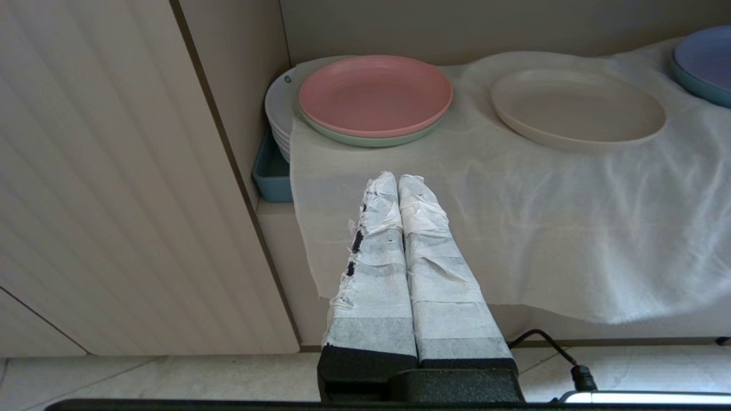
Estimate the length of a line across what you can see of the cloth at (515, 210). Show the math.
Real size ≈ 37.5 cm
Opposite edges: (503, 53), (523, 304)
Size in pixels = √((523 - 503)² + (304 - 53)²) = 252 px
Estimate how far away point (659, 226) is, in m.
0.452
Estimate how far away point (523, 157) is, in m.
0.435
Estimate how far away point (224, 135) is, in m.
0.362
